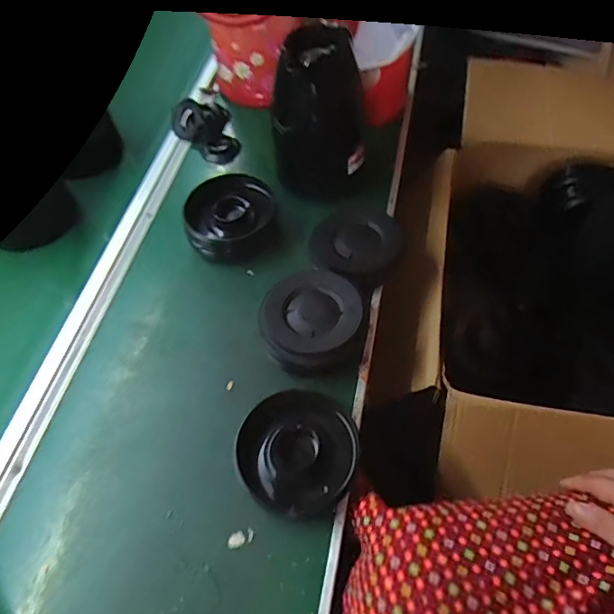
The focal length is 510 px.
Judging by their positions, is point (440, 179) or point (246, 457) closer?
point (246, 457)

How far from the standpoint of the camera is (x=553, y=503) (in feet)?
1.454

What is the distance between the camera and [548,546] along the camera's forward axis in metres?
0.404

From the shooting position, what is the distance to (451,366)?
2.865ft

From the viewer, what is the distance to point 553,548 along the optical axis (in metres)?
0.403

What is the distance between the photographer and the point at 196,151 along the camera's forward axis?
0.802 metres

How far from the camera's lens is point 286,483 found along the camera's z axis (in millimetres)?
505

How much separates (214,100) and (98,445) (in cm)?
60.0

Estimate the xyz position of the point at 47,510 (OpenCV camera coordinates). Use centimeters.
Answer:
(-26.2, 20.5, 51.1)

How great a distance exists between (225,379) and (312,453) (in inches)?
5.30

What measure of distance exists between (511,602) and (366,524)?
0.127m

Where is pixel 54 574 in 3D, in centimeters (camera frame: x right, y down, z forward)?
(-23.8, 25.2, 47.7)

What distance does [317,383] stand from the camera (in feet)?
1.790

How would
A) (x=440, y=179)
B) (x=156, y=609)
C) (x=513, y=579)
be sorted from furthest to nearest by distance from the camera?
(x=440, y=179) → (x=156, y=609) → (x=513, y=579)

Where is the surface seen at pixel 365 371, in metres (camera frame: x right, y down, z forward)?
(0.065, 0.072, 0.565)

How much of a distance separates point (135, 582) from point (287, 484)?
0.162 meters

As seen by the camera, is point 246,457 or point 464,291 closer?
point 246,457

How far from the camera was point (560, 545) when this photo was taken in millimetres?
406

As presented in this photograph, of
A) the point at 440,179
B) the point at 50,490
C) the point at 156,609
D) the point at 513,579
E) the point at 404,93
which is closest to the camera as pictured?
the point at 513,579

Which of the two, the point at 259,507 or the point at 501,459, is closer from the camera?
the point at 259,507

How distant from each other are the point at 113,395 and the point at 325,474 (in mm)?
257

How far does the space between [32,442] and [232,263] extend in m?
0.307

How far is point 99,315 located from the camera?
2.083ft
